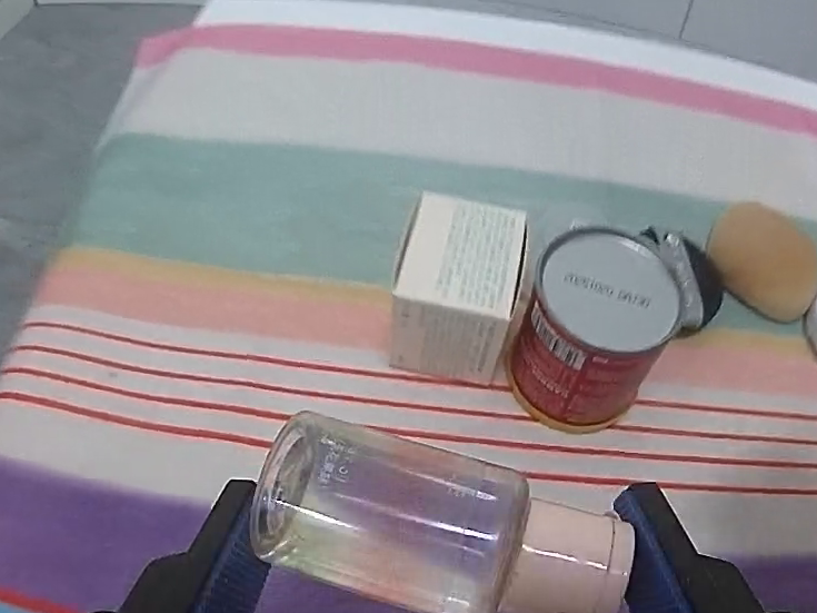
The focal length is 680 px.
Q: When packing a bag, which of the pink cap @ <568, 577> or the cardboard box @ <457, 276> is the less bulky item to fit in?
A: the pink cap
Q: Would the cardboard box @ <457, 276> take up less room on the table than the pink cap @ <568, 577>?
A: no
